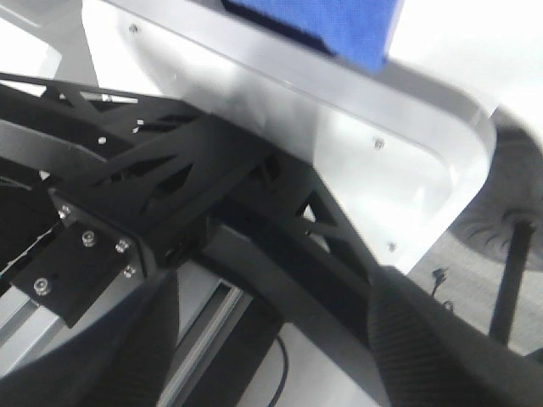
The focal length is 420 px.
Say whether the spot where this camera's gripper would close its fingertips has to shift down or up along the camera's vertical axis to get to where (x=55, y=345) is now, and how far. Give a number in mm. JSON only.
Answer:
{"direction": "down", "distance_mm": 75}

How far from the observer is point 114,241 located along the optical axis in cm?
31.0

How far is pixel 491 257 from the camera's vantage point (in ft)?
3.982

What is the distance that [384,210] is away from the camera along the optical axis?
46.9cm

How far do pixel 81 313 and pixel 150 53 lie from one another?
0.927ft

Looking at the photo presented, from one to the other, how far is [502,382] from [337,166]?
0.392m

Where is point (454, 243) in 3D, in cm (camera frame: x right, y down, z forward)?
(57.5, 17.3, 134.6)

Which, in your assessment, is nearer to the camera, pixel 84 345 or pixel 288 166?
pixel 84 345

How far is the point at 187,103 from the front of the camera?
1.586 ft

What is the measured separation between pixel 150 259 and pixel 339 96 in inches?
8.94

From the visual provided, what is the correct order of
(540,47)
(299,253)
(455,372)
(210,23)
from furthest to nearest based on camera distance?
(210,23)
(299,253)
(540,47)
(455,372)

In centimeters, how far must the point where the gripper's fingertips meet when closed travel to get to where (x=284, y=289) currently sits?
20.5

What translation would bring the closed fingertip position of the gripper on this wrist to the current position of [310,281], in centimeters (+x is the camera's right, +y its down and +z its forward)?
(2.8, 3.6, 18.8)

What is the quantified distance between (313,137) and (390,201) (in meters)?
0.108

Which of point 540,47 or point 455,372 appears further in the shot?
point 540,47

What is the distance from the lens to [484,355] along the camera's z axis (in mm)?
76

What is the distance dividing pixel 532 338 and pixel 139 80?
1.614 metres

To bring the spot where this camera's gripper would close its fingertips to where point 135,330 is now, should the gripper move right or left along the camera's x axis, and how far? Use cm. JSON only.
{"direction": "left", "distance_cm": 2.8}

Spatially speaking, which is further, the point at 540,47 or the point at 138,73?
the point at 138,73

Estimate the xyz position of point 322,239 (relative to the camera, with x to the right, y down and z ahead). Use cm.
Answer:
(4.5, 4.4, 37.0)

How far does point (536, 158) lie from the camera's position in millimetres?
913

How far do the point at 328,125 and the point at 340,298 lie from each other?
0.599 feet

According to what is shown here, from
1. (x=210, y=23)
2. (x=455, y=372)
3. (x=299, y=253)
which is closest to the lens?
(x=455, y=372)

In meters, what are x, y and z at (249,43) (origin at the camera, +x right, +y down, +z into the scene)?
(-0.022, -0.140, 0.411)

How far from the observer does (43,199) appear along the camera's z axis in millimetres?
429

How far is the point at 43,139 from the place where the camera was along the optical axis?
36.6 cm

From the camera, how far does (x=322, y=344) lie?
31.8cm
